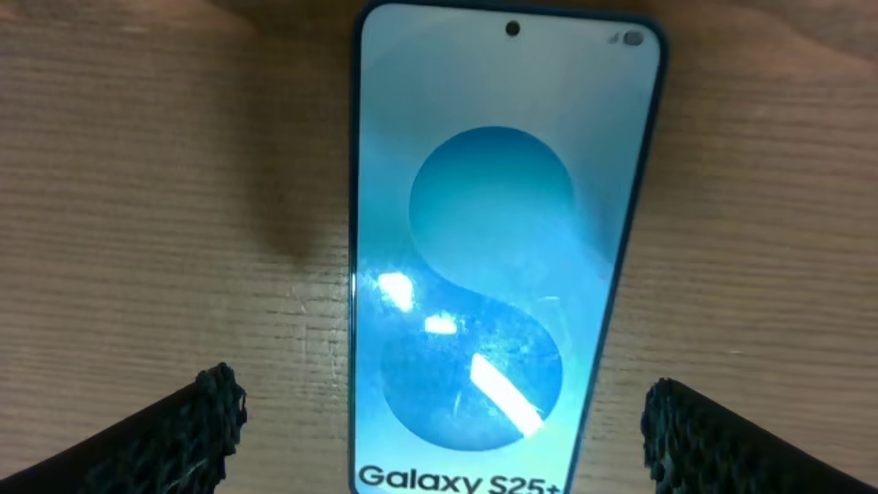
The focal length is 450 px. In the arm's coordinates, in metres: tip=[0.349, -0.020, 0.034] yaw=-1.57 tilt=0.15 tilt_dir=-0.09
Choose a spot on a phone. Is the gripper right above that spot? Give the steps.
Phone: at (495, 247)
Going straight down, the gripper lands at: (437, 325)
Error right in the image ≈ 0.015 m
Error up in the image ≈ 0.024 m
Image right, in the arm's axes = (cos(yaw), sin(yaw)) = (cos(-1.57), sin(-1.57)) = (0.001, -1.000)
Image up, in the arm's axes = (-sin(yaw), cos(yaw)) = (1.000, 0.001)
Move = error right × image right + error up × image up = 0.015 × (0.001, -1.000) + 0.024 × (1.000, 0.001) = (0.024, -0.015) m
Goal = tip + move = (0.349, -0.020) + (0.024, -0.015) = (0.373, -0.035) m
Length of the move = √(0.024² + (-0.015)²) = 0.028 m
Lined up (within 0.02 m)? 0.028 ≥ 0.02, so no
